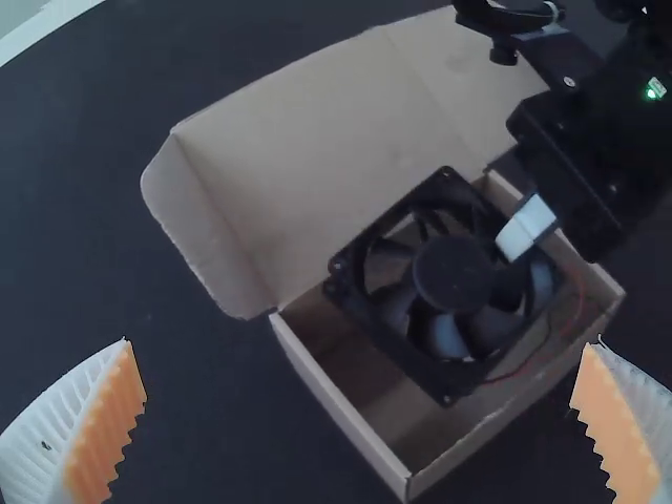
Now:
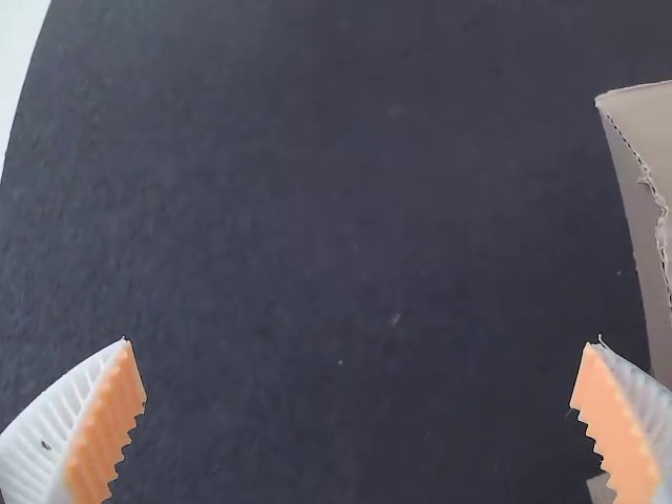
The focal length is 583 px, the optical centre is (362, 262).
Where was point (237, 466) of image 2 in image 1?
hidden
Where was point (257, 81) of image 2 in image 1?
[45, 203]
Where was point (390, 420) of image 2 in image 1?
[158, 378]
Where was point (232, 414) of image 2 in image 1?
hidden
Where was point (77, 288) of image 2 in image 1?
out of view
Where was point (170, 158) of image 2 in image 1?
[5, 269]
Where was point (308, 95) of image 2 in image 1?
[76, 202]
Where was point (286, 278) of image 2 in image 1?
[83, 317]
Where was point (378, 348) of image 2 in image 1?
[142, 338]
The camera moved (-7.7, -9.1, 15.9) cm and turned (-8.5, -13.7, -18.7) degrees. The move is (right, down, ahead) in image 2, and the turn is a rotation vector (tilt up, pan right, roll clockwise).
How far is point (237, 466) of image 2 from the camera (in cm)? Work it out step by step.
Same point in image 1: hidden, so can't triangulate
Depth ≈ 27.8 cm
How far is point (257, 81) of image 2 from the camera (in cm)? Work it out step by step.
Same point in image 1: (45, 203)
Lens distortion: too large to triangulate
Depth ≈ 39.8 cm
